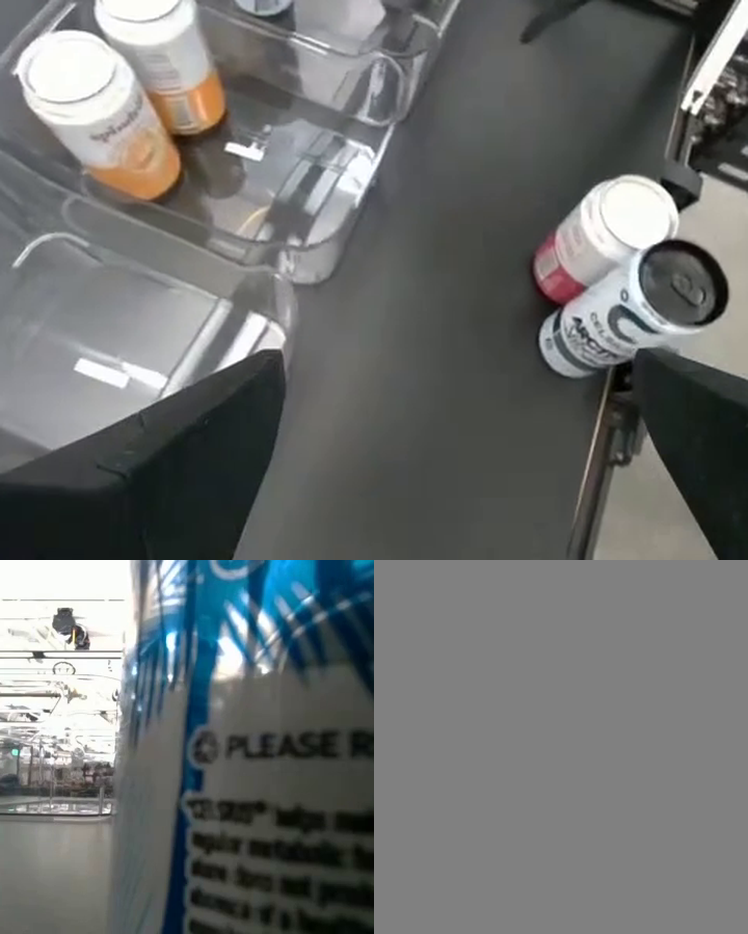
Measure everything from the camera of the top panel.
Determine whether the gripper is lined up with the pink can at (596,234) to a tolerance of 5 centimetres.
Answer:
no
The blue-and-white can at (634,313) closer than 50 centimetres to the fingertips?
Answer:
yes
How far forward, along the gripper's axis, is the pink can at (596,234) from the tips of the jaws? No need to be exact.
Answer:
about 9 inches
